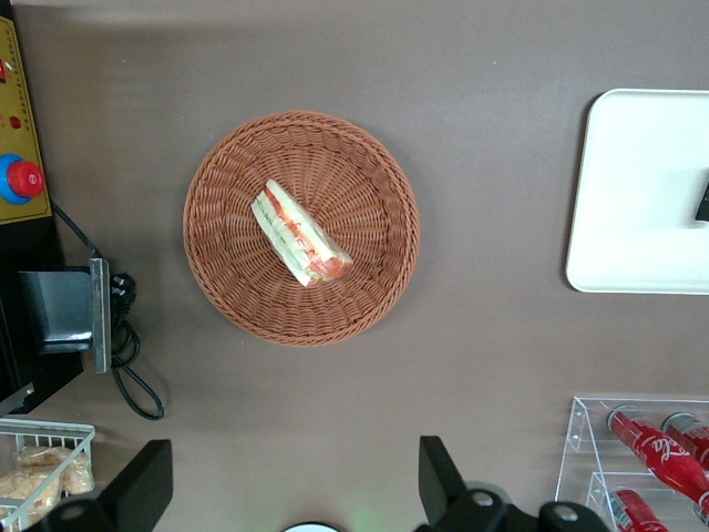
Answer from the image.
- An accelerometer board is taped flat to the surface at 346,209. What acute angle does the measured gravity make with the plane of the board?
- 89°
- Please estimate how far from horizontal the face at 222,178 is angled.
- 60°
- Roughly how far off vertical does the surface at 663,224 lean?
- 90°
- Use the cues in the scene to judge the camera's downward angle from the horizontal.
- 77°
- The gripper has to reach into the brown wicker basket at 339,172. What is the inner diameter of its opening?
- 26.9 cm
